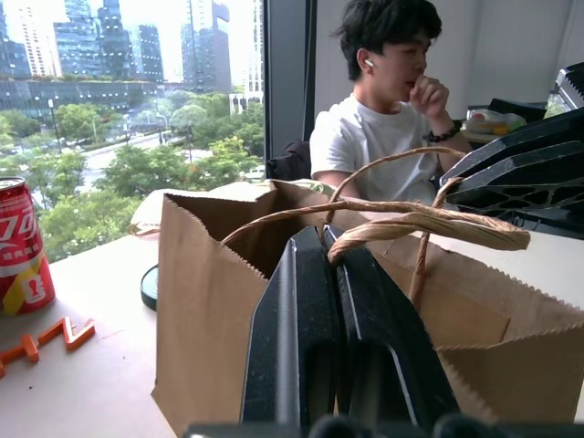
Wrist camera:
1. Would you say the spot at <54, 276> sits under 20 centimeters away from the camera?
Nope.
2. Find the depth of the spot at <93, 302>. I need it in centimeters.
Approximately 43.4 centimeters.
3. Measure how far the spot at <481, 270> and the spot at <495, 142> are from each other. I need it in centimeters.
Approximately 6.4 centimeters.
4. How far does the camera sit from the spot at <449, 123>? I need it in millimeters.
Approximately 896 millimeters.
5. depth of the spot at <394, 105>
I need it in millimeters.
Approximately 966 millimeters.
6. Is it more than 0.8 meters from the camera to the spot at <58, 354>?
Nope.
